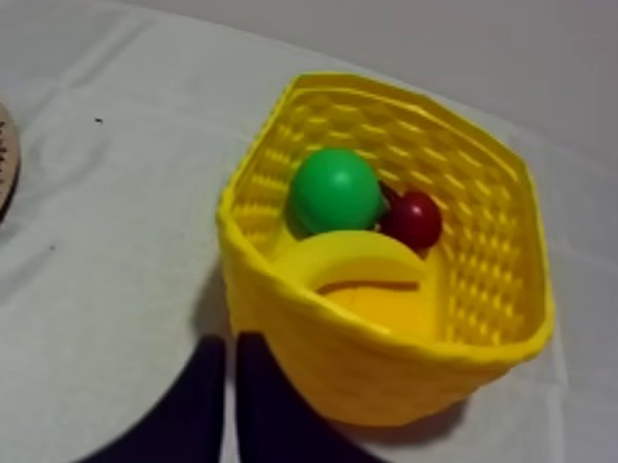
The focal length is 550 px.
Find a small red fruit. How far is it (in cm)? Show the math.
Location: (412, 221)
Edges: (391, 206), (440, 233)
Apparent span = √((440 − 391)² + (233 − 206)²) = 56 px
Real span ≈ 4.1 cm
Depth = focal length × real span ÷ apparent span = 550 × 4.1 ÷ 56 = 40.3 cm
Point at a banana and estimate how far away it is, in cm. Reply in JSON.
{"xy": [368, 260], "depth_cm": 35.4}
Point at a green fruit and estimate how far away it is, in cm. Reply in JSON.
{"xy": [334, 190], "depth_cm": 35.7}
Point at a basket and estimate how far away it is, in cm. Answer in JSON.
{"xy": [384, 368], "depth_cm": 22.7}
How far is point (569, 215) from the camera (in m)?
0.501
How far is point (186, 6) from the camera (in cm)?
61.6
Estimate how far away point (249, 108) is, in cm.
50.0
